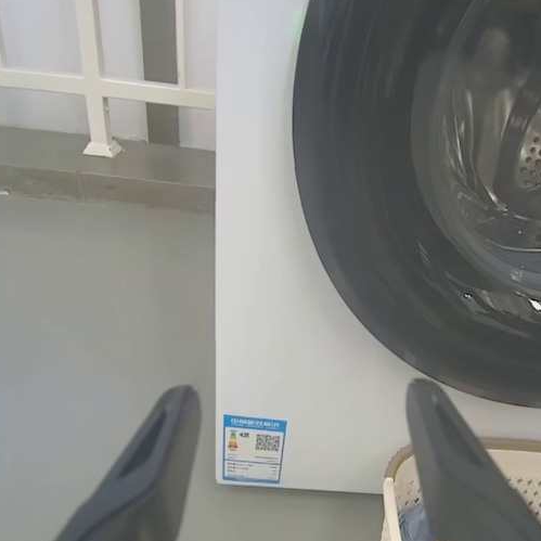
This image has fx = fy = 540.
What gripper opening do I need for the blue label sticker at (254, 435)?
6.2 cm
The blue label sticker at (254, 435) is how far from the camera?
54.1 cm
